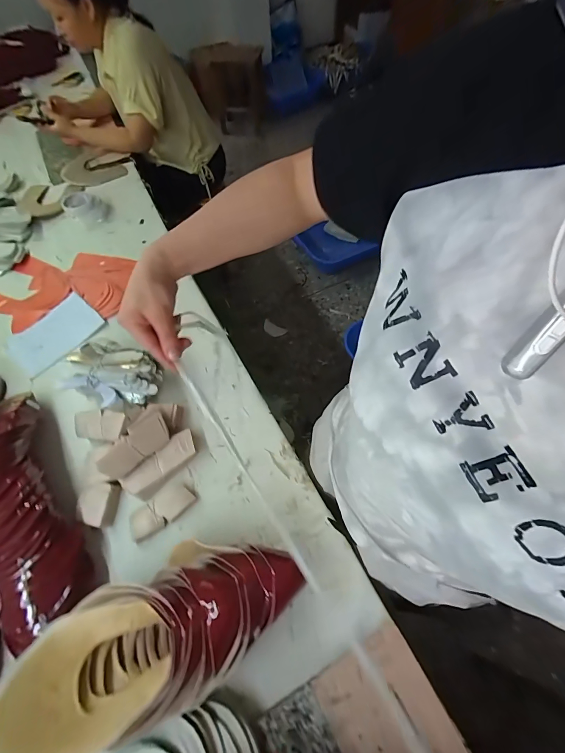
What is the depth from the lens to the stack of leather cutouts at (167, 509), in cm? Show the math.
Edges: (133, 539), (192, 489)
Physical span parallel to the image plane: about 14.3 cm
Apparent span = sqrt((192 - 133)^2 + (539 - 489)^2) = 77 px
Focal length: about 330 px
Depth = focal length * physical span / apparent span = 330 * 14.3 / 77 = 61.3 cm
